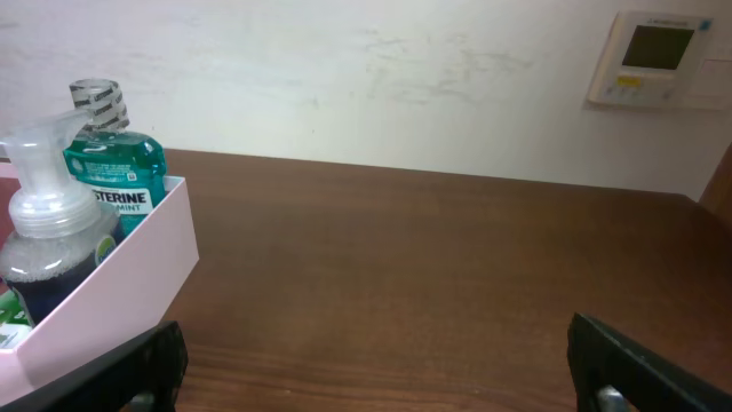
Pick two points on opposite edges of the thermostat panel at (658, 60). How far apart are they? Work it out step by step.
Actual span ≈ 13.8 cm
Opposite edges: (602, 56), (698, 64)
Span in pixels = √((698 - 602)² + (64 - 56)²) = 96 px
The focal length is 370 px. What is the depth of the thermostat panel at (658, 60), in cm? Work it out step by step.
Depth = focal length · actual span / span in pixels = 370 · 13.8 / 96 = 53.2 cm
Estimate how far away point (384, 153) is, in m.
0.619
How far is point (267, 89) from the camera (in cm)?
57.4
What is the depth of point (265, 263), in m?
0.382
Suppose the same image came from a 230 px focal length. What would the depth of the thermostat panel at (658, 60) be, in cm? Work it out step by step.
Depth = focal length · actual span / span in pixels = 230 · 13.8 / 96 = 33.1 cm
